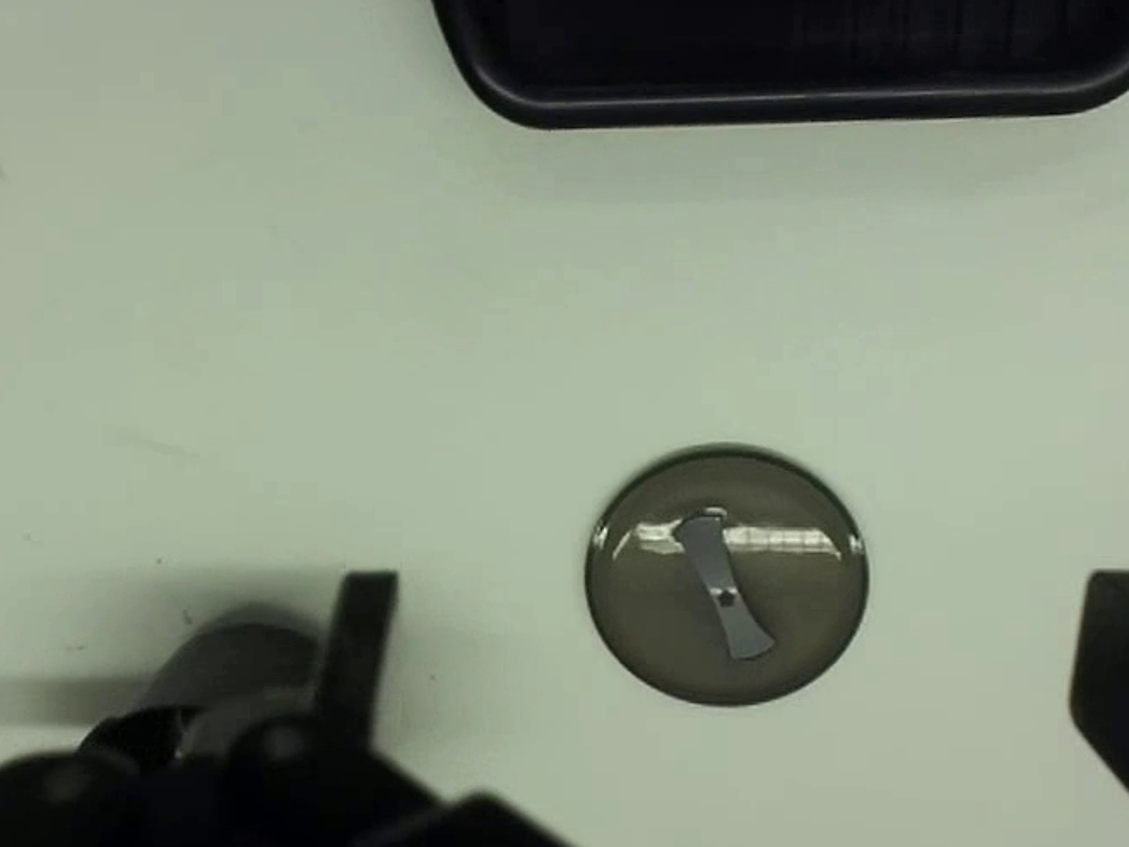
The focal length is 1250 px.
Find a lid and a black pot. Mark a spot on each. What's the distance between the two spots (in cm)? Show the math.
Lid: pixel (661, 640), depth ≈ 52.4 cm
Black pot: pixel (224, 661), depth ≈ 50.4 cm
Gap in the image plane ≈ 17.8 cm
Depth gap = 52.4 - 50.4 = 2.0 cm
Distance = √(gap in the image plane² + depth gap²) = √(17.8² + 2.0²) = 17.9 cm
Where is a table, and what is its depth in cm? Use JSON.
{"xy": [209, 305], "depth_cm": 50.8}
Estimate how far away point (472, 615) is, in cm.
53.6
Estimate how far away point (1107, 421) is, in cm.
47.4
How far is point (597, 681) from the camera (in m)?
0.538
